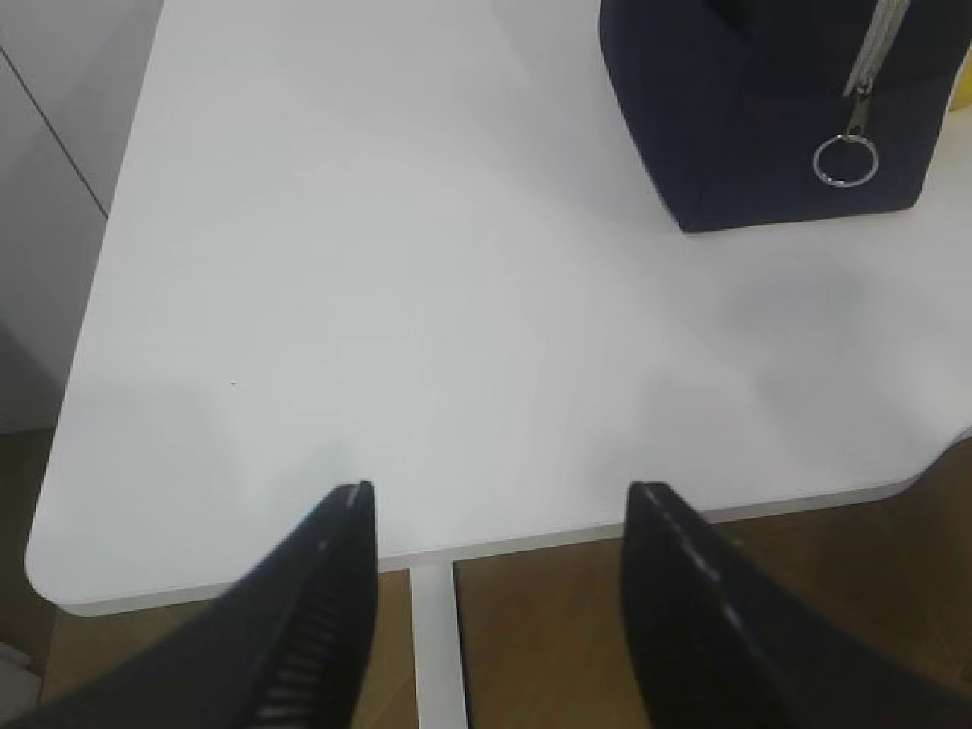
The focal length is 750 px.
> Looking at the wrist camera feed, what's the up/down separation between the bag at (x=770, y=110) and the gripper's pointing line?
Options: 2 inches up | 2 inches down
2 inches up
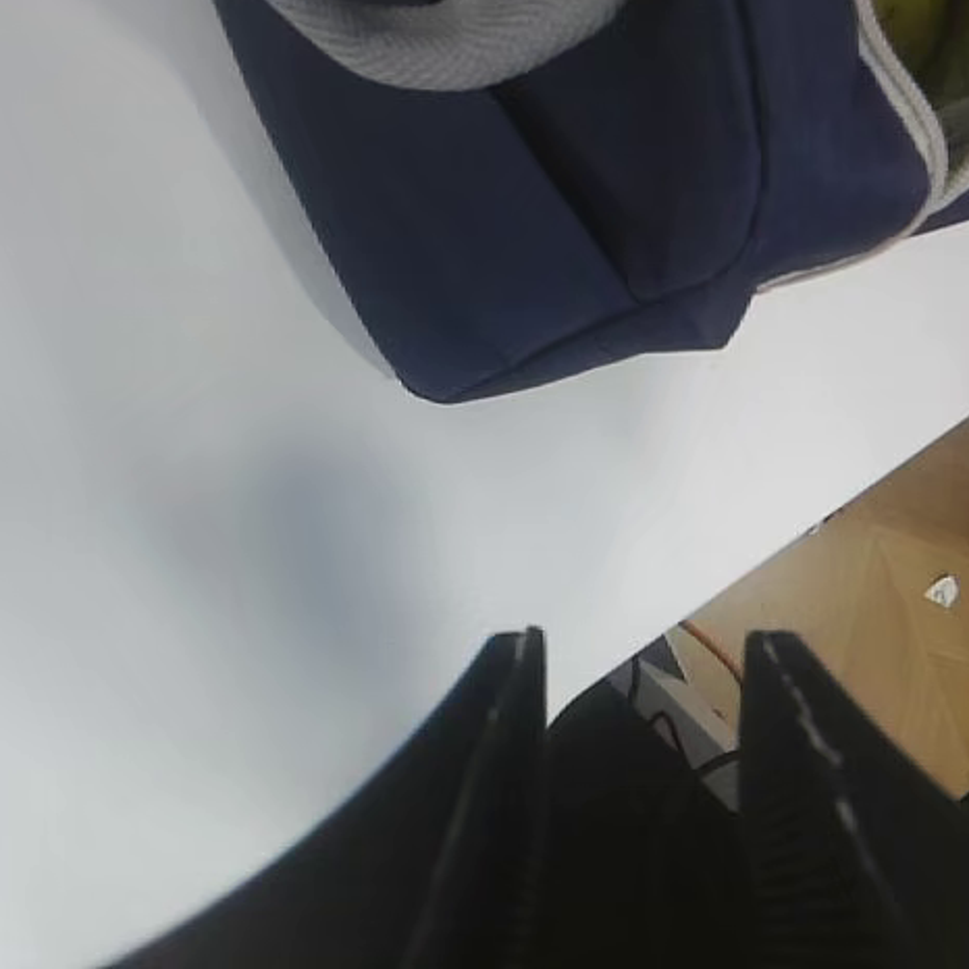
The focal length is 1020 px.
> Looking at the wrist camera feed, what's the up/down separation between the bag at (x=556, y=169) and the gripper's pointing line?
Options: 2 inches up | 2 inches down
2 inches up
